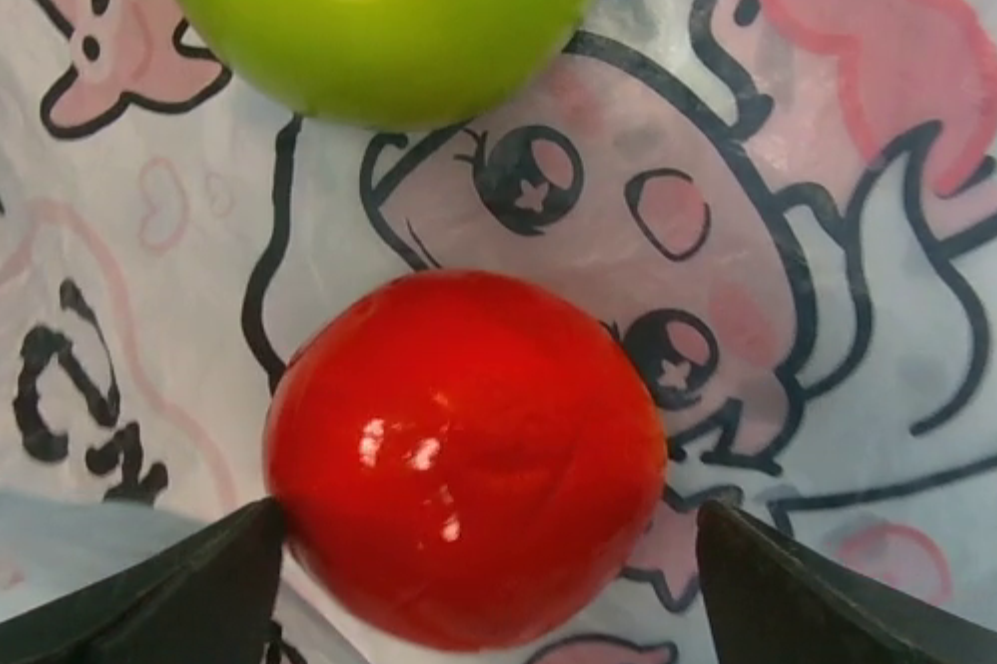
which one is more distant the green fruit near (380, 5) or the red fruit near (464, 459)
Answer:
red fruit
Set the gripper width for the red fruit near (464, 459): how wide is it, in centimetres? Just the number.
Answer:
7.2
